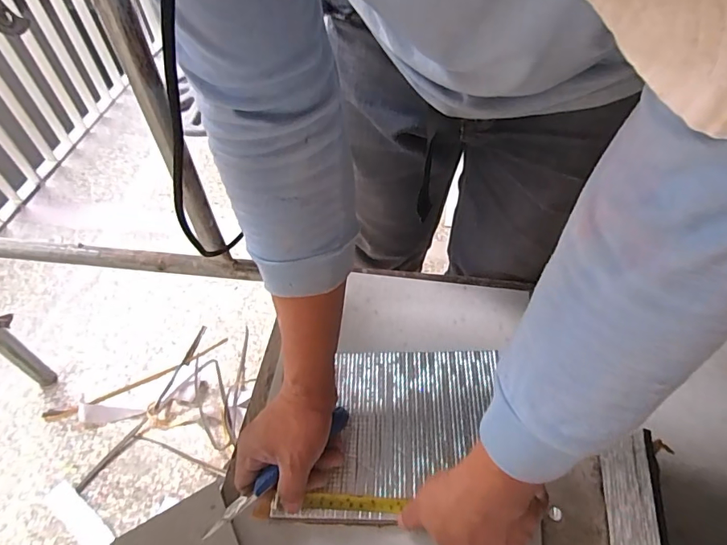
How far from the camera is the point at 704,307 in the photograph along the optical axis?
18.9 centimetres

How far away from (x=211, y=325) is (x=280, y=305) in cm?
86.5

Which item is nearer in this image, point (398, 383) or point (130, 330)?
point (398, 383)

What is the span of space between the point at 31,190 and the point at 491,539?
5.677 feet

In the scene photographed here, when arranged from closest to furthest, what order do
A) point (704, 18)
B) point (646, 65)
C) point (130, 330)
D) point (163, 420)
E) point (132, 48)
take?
point (704, 18) → point (646, 65) → point (132, 48) → point (163, 420) → point (130, 330)

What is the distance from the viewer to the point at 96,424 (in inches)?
41.03

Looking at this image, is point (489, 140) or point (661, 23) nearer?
point (661, 23)

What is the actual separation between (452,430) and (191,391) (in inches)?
29.70

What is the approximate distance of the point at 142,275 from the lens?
4.280 feet

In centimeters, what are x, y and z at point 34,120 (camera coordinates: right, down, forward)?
(-107.3, -49.1, 154.5)

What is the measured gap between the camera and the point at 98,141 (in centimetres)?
168.8

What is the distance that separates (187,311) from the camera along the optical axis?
4.016 ft

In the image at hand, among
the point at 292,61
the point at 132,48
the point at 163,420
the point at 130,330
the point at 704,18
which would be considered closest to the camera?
the point at 704,18

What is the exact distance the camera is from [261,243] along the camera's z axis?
0.364m

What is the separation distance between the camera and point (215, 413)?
103.7 centimetres

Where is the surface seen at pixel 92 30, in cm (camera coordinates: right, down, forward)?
(-100.3, -89.1, 175.5)

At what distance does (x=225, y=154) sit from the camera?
332 mm

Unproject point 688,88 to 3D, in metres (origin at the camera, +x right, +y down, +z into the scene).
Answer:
(0.107, -0.060, 0.150)

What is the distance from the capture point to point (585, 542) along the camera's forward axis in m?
0.438

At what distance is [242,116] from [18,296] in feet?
4.229

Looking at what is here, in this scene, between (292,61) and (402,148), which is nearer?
(292,61)

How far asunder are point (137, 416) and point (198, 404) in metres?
0.132

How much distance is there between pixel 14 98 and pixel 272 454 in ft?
5.392
